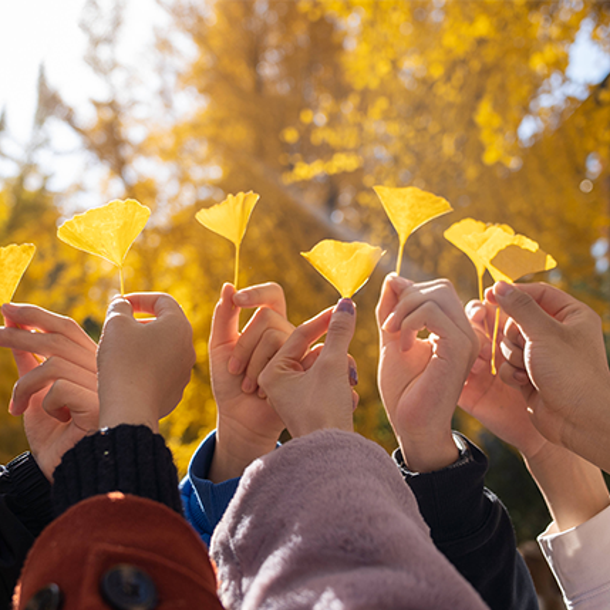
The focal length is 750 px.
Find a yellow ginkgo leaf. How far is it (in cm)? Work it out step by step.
Position in the image: (511, 262)
Edge pixels: (494, 374), (512, 229)
Apparent span = √((512 − 494)² + (374 − 229)²) = 146 px
True span ≈ 10.5 cm
Depth = focal length × true span ÷ apparent span = 750 × 10.5 ÷ 146 = 53.9 cm
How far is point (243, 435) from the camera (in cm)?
54.5
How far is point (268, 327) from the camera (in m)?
0.518
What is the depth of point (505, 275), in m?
0.549
